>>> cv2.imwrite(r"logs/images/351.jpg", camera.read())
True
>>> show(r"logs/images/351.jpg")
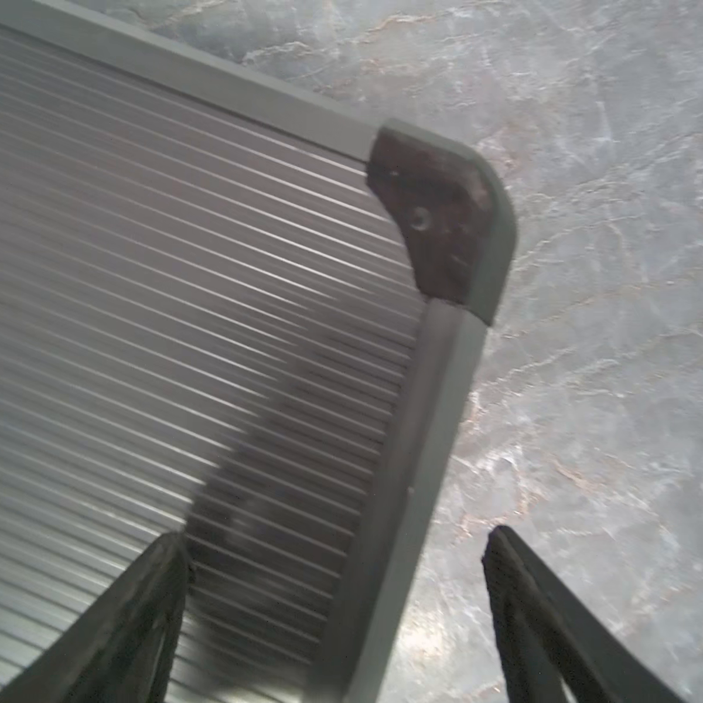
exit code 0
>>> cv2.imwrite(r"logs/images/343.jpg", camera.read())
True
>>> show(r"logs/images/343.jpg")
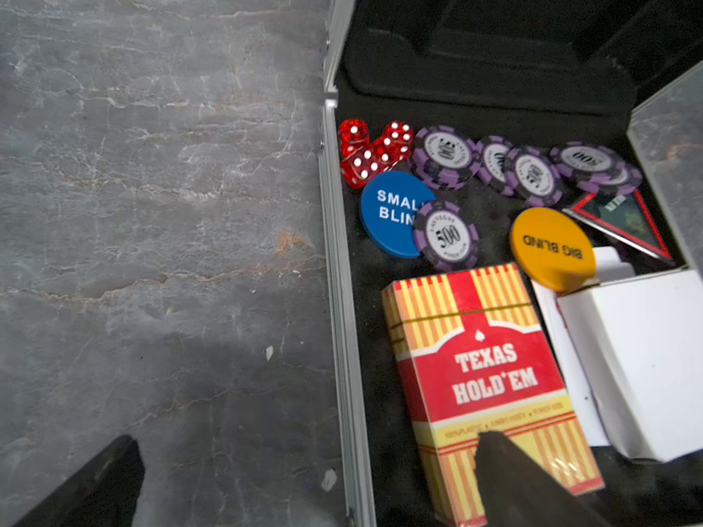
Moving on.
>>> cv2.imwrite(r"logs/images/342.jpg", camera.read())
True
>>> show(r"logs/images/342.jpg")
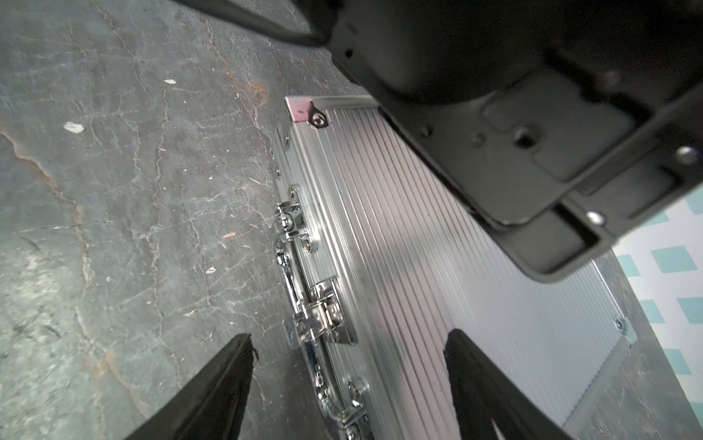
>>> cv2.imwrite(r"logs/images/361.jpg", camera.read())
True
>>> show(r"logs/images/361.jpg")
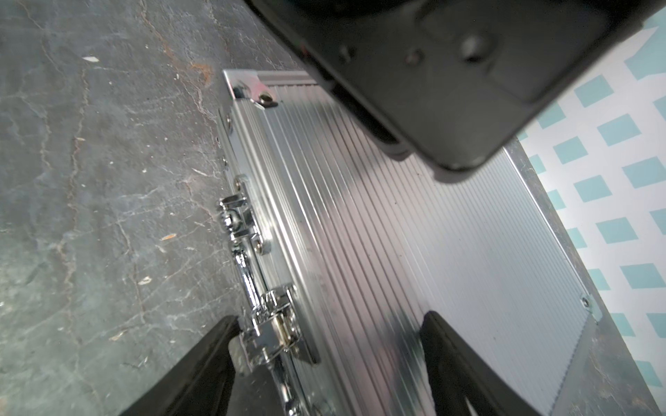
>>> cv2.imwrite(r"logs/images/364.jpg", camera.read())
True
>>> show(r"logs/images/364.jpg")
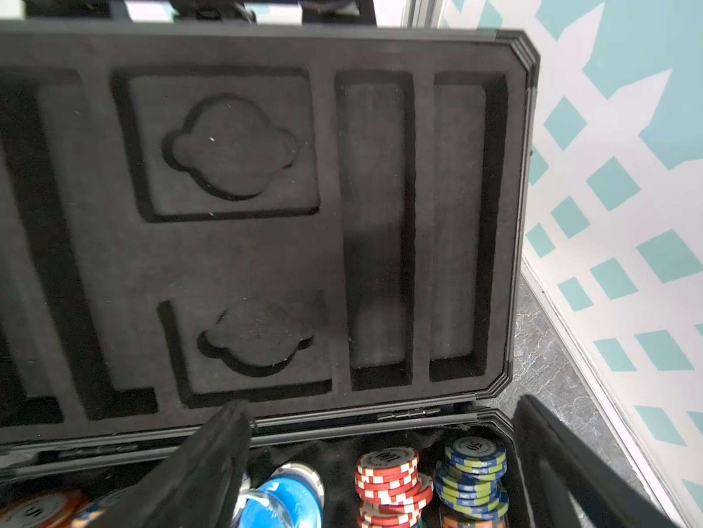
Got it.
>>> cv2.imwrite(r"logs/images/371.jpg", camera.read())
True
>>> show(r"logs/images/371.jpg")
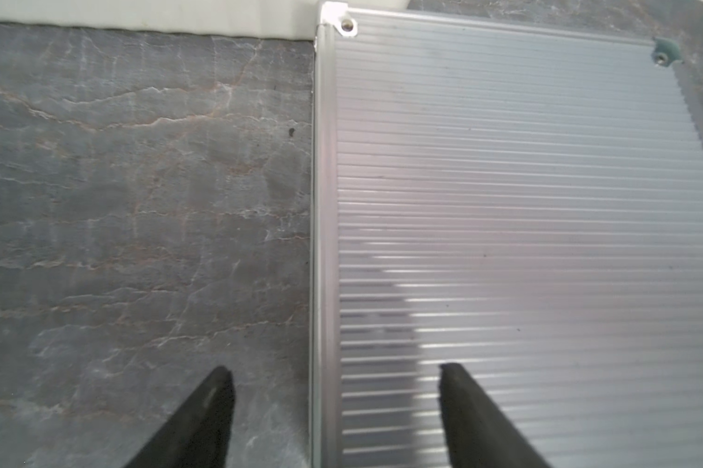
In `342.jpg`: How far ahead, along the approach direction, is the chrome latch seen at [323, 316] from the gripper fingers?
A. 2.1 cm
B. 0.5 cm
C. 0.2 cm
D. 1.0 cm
A. 2.1 cm
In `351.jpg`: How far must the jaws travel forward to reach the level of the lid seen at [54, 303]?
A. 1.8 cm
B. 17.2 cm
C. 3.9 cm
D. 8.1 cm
C. 3.9 cm
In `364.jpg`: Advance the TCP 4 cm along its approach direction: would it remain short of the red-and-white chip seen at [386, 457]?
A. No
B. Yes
B. Yes
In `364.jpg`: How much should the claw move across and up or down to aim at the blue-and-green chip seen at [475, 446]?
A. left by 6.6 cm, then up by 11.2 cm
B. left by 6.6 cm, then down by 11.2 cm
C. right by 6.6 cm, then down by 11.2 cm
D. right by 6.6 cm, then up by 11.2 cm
C. right by 6.6 cm, then down by 11.2 cm
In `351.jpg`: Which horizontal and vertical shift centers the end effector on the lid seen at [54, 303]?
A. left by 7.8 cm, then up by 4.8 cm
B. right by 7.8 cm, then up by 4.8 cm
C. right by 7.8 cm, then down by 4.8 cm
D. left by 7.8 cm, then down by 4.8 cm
A. left by 7.8 cm, then up by 4.8 cm
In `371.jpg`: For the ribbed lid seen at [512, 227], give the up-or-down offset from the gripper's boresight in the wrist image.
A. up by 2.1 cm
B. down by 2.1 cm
A. up by 2.1 cm
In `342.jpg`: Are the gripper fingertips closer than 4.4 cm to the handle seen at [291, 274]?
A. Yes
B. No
B. No
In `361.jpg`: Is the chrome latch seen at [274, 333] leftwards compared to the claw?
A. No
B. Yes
B. Yes
